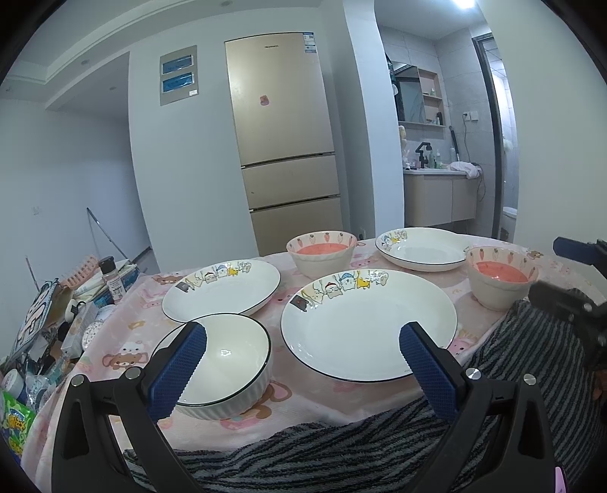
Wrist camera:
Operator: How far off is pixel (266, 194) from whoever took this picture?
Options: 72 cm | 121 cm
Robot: 121 cm
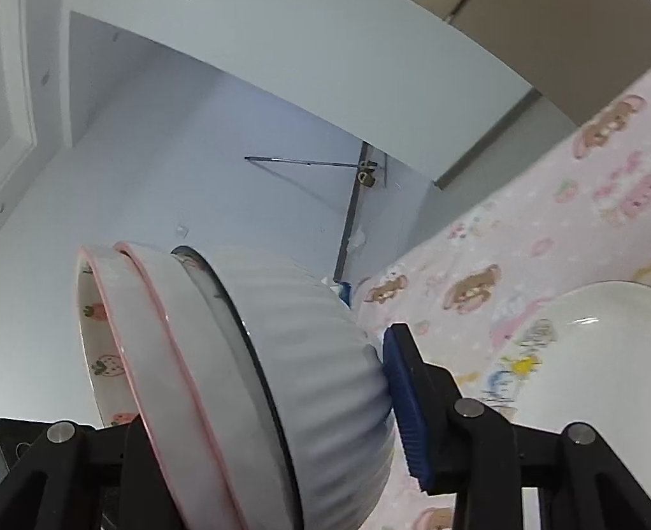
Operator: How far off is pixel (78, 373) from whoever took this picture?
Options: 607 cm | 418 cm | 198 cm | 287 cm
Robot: 198 cm
